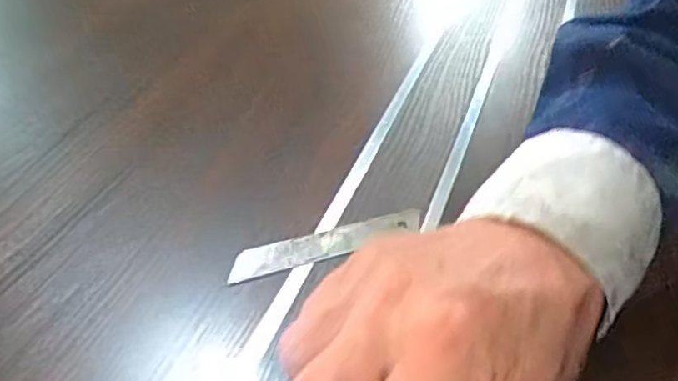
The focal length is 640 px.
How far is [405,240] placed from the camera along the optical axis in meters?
0.249

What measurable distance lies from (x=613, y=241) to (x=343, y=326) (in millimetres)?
108

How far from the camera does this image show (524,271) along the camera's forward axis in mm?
217

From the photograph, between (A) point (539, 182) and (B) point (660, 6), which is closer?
(A) point (539, 182)

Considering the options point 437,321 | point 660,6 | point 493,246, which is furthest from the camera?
point 660,6

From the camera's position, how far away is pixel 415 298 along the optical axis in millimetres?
206

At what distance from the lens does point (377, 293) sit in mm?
223

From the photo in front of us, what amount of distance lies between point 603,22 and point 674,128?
6.6 cm

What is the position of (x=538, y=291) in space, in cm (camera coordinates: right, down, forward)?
(6.7, 3.4, 21.0)

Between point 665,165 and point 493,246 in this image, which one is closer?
point 493,246

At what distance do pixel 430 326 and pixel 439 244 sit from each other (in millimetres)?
50

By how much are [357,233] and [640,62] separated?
0.159 metres

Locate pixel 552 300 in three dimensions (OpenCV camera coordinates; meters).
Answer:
(0.072, 0.037, 0.211)

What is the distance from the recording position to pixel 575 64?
293 mm

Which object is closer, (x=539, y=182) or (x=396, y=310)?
(x=396, y=310)

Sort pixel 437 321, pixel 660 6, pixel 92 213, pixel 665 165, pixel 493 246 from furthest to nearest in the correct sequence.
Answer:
pixel 92 213
pixel 660 6
pixel 665 165
pixel 493 246
pixel 437 321

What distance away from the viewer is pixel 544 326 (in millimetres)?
208

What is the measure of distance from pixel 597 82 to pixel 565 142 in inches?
1.63

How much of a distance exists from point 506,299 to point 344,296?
6.1cm

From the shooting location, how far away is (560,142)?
0.265 m

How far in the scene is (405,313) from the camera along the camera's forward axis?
20.5 cm

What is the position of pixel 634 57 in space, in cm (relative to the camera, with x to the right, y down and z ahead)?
(13.6, -6.1, 28.0)

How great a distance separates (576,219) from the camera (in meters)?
0.233
